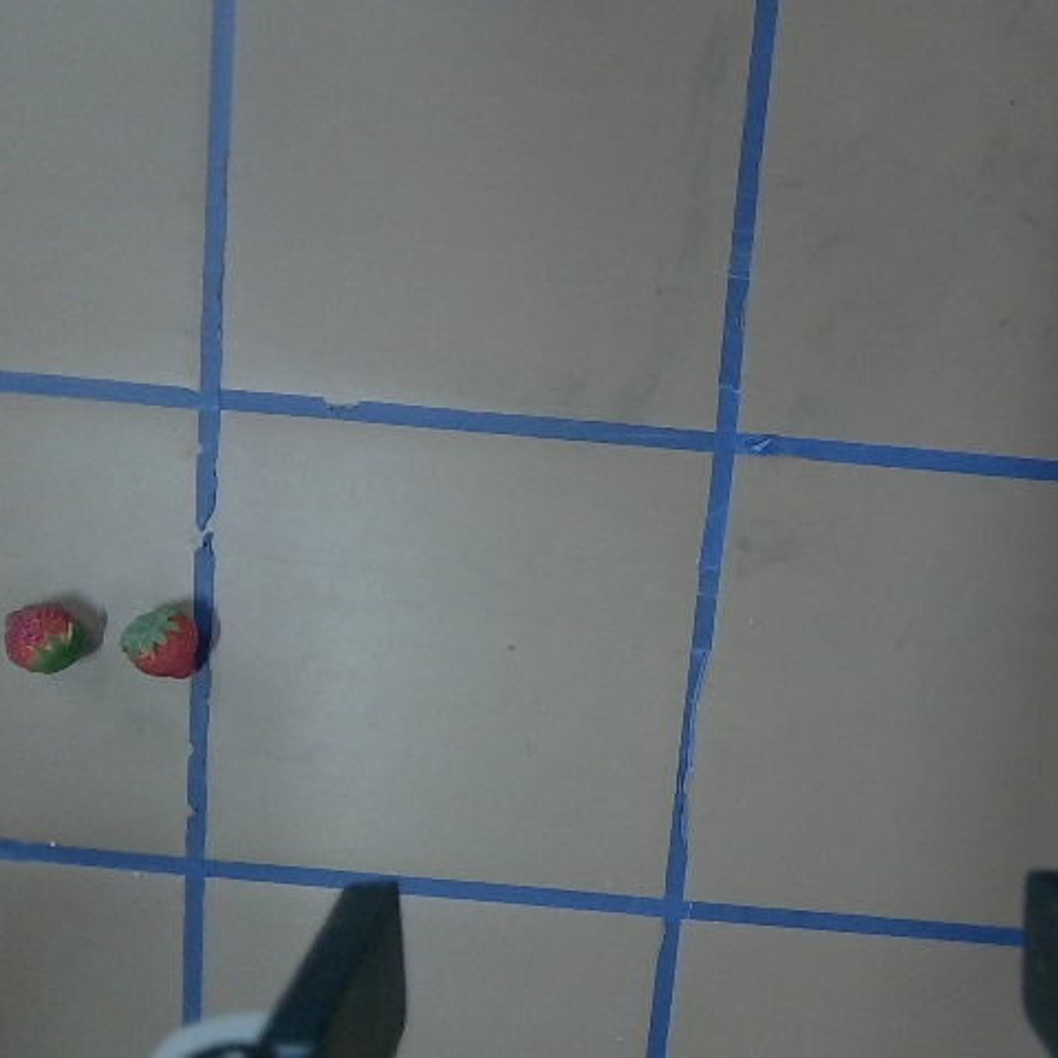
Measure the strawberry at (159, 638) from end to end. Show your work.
Actual size ≈ 3.1 cm
Edges: (159, 609), (159, 675)
Apparent size = 675 − 609 = 66 px
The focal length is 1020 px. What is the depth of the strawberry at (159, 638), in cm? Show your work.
Distance from the camera = focal length × actual size / apparent size = 1020 × 3.1 / 66 = 47.9 cm
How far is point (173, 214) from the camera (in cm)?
46.9
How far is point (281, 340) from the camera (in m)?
0.478
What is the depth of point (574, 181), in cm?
46.6
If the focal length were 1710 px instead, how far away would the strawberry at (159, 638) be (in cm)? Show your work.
Distance from the camera = focal length × actual size / apparent size = 1710 × 3.1 / 66 = 80.3 cm
